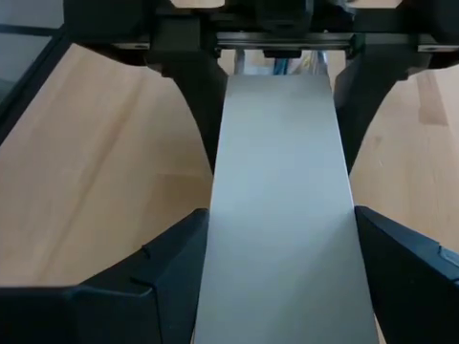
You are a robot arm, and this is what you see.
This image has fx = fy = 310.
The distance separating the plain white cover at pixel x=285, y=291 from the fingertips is 28 mm.
